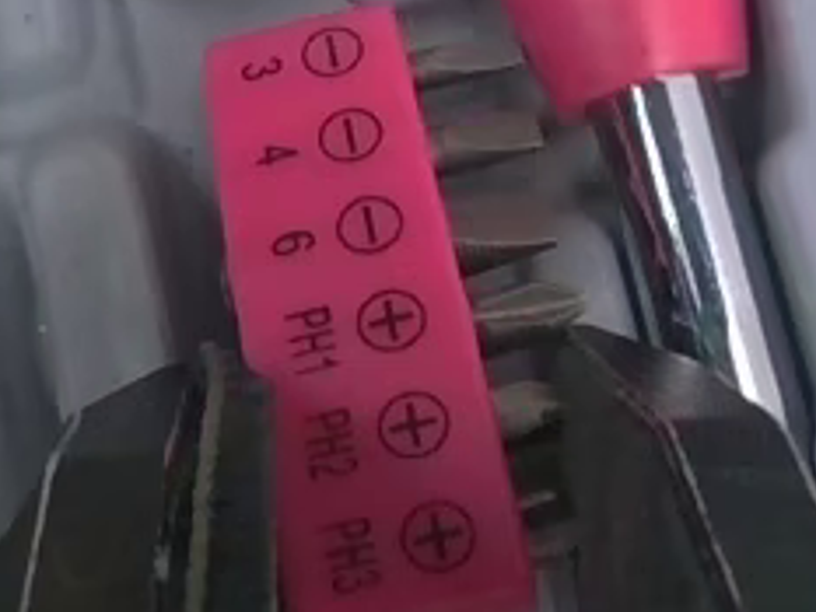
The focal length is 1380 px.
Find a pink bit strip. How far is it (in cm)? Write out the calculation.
Location: (358, 257)
Edge pixels: (245, 357), (472, 311)
Size in pixels = sqrt((472 - 245)^2 + (357 - 311)^2) = 232 px
Real size ≈ 1.6 cm
Depth = focal length * real size / size in pixels = 1380 * 1.6 / 232 = 9.5 cm
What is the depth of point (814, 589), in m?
0.065
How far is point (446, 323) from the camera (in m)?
0.094
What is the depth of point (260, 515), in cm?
7.6
